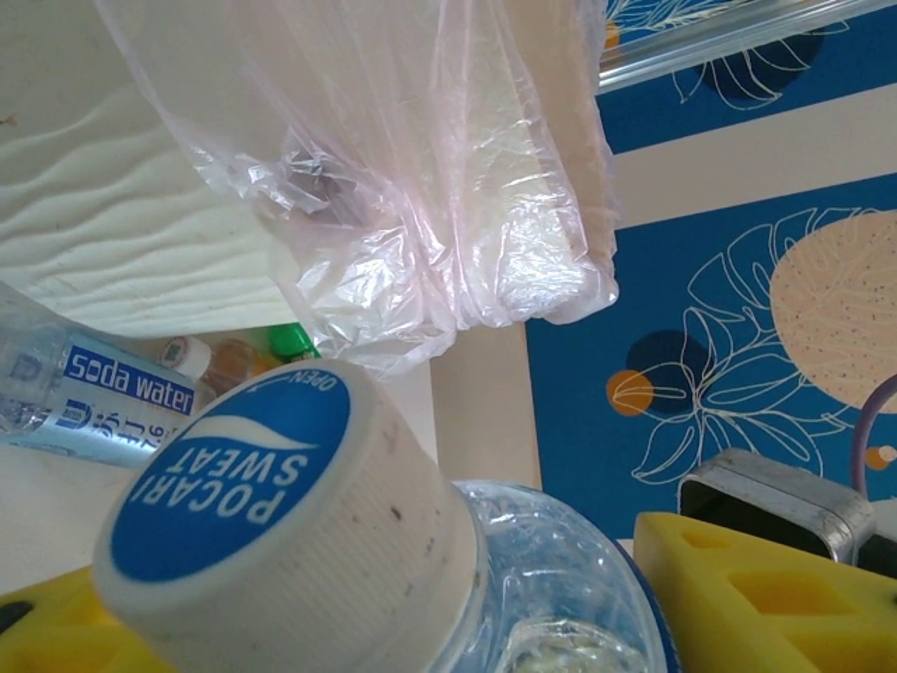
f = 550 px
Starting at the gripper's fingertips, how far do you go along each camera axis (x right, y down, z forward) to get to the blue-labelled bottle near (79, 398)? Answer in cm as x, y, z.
(-17.9, -0.5, 16.9)
